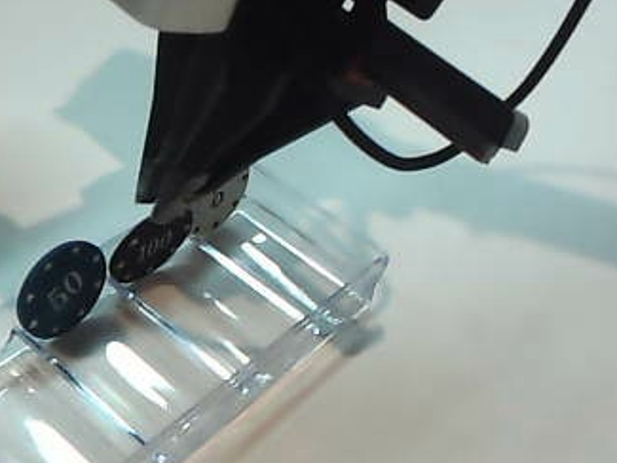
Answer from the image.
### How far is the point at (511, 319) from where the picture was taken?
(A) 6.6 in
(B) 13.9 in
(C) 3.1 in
(B)

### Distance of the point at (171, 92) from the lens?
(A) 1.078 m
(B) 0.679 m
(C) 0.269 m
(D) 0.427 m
(C)

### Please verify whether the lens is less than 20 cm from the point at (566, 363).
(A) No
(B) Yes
(A)

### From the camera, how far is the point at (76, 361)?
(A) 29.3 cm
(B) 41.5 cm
(A)

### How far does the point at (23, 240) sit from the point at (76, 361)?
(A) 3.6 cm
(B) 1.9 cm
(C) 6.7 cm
(C)

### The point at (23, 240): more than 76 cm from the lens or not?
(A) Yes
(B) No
(B)

